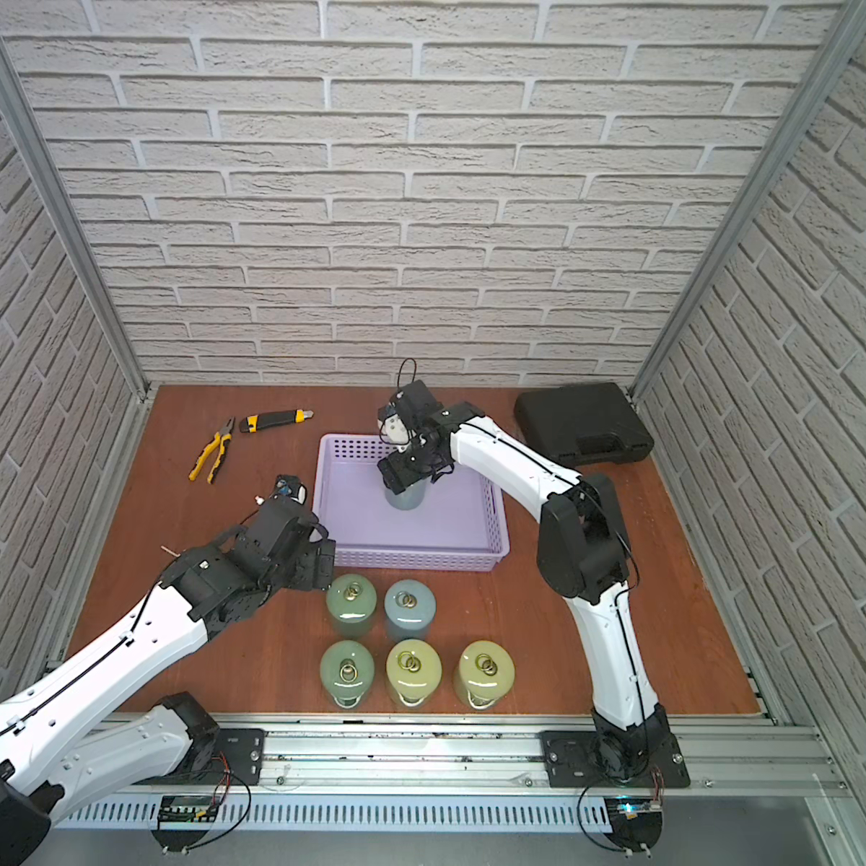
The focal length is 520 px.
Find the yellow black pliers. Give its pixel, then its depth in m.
(219, 441), 1.104 m
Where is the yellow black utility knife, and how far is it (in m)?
(247, 424), 1.138 m
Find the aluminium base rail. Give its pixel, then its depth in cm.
(308, 780), 74.7 cm
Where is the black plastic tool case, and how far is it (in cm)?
(594, 423), 110.0 cm
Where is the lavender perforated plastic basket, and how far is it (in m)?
(463, 520), 1.006 m
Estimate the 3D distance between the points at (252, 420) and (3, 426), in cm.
46.3
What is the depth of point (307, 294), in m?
1.077
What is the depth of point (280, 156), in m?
0.866
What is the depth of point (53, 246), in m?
0.919
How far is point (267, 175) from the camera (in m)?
0.894
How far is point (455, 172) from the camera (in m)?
0.882
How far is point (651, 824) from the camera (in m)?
0.712
